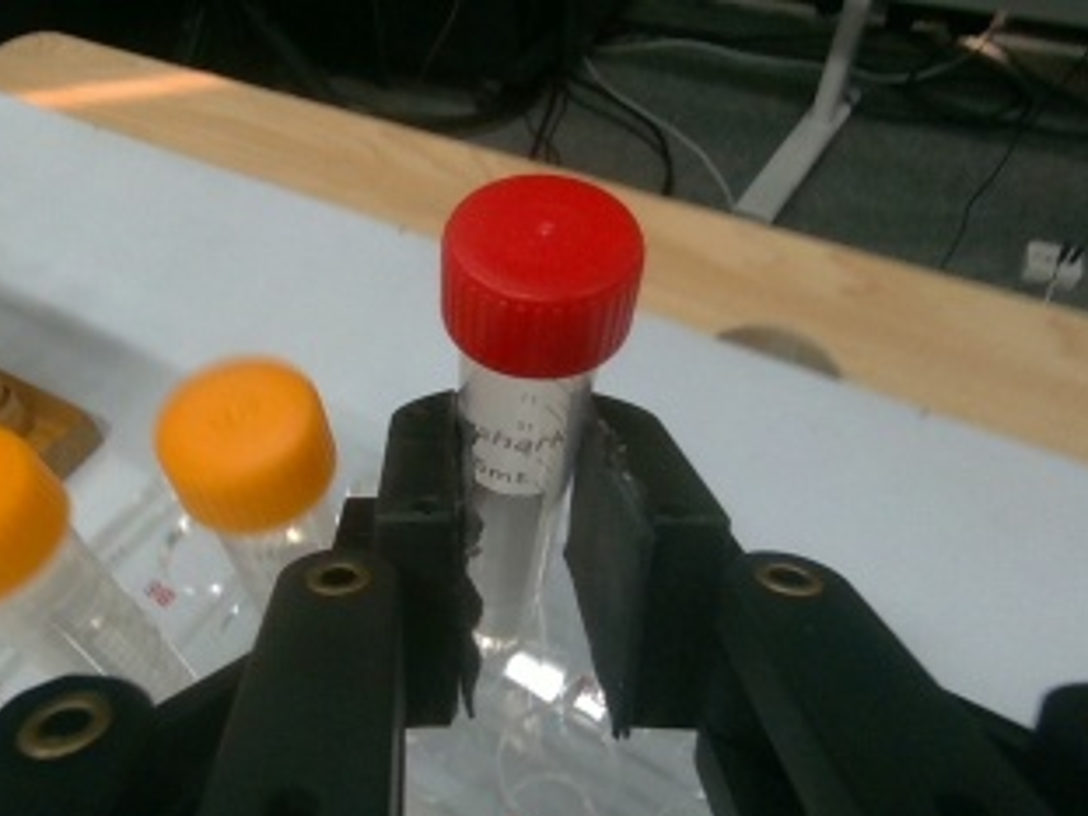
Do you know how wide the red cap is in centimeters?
1.6
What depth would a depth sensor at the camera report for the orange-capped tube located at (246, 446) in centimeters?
8.9
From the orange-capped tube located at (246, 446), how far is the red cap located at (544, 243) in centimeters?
4.5
